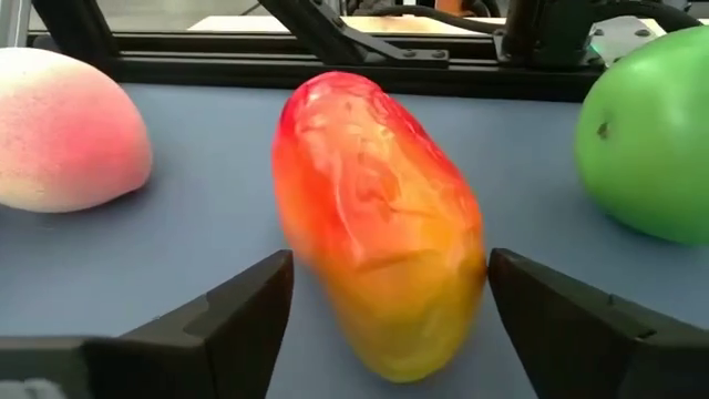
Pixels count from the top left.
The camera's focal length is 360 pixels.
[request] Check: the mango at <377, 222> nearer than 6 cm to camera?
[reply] No
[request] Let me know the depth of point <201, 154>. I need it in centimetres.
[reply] ~20.4 cm
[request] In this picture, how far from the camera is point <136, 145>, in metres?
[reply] ~0.167 m
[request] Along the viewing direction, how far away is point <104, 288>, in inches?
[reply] ~5.6 in
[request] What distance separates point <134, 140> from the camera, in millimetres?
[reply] ~165 mm
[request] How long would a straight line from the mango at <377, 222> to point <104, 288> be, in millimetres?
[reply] ~121 mm
